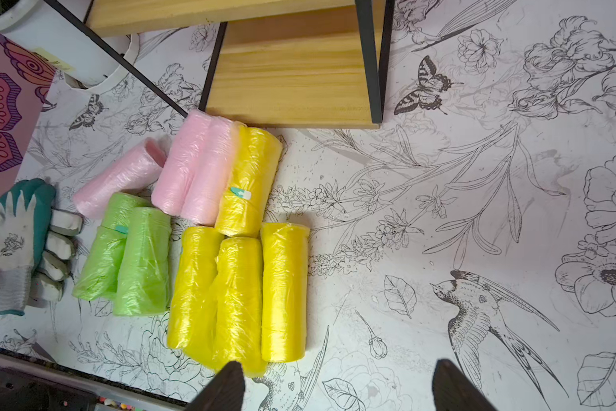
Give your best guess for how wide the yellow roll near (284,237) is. 5.0 cm
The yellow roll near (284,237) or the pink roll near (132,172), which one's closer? the yellow roll
